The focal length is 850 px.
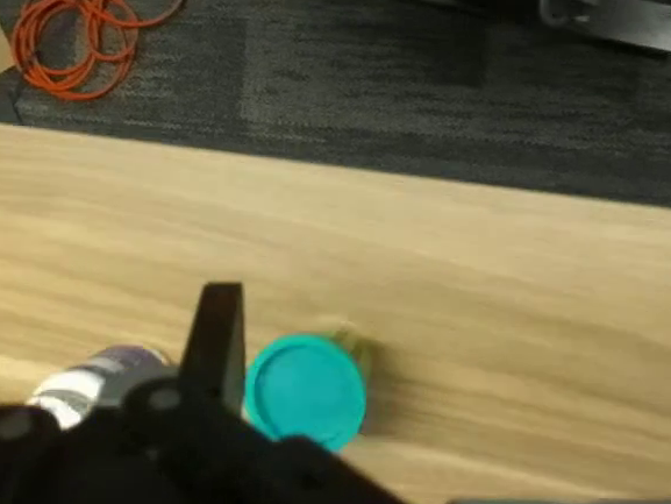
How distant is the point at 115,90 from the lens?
5.134 ft

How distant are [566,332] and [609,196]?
107.5cm

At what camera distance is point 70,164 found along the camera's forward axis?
422 millimetres

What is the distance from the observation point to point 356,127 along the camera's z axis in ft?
4.84

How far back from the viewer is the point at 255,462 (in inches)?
3.77

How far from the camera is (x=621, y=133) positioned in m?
1.38

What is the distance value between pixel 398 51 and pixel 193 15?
37.9 cm

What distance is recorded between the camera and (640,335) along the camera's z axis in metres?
0.37

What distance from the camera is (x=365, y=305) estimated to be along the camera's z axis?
1.306 ft

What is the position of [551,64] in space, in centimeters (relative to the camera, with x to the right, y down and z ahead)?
(35.2, -30.6, 138.3)

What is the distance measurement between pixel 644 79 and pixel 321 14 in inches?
21.39

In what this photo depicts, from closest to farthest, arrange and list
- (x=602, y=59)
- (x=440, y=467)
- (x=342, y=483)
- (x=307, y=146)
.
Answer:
(x=342, y=483) < (x=440, y=467) < (x=602, y=59) < (x=307, y=146)

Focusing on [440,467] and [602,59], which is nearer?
[440,467]

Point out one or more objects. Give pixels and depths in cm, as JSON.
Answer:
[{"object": "teal lid", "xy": [307, 389], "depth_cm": 35.4}]

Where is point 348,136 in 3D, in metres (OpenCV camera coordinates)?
(0.022, -0.202, 1.481)

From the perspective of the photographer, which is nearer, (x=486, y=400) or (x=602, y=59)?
(x=486, y=400)

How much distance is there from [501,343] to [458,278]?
34 millimetres

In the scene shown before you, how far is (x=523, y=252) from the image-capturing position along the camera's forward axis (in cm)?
37.9
